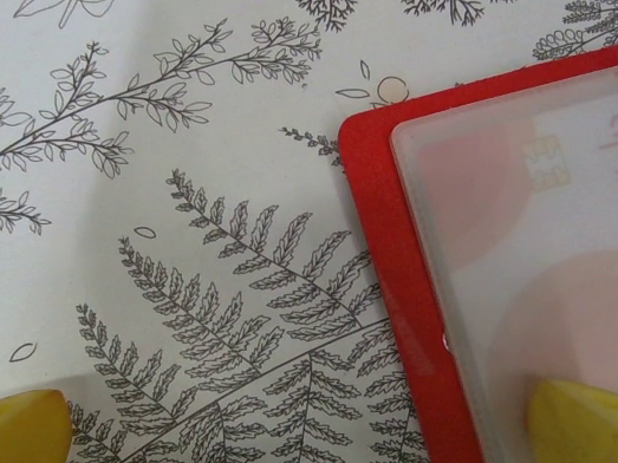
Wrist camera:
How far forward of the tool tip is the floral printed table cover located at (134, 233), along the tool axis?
around 0.029 m
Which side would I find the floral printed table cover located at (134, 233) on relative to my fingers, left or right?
left
